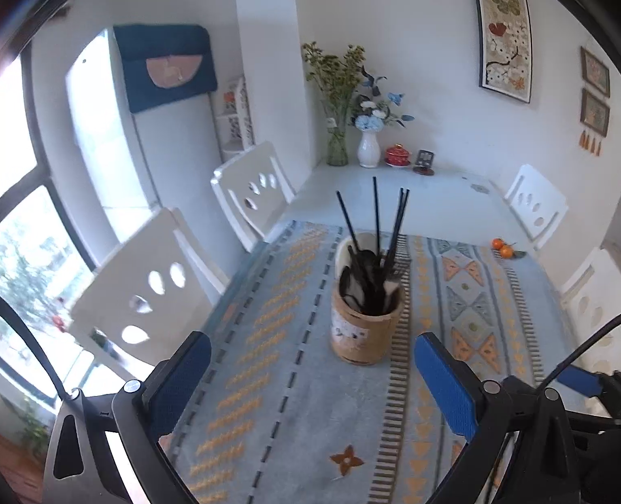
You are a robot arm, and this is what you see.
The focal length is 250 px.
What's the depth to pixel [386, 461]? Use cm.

21.5 cm

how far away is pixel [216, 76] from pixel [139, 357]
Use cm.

120.4 cm

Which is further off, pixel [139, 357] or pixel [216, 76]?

pixel [216, 76]

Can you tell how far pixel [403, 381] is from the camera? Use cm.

30.3 cm

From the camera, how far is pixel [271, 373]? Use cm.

33.1 cm

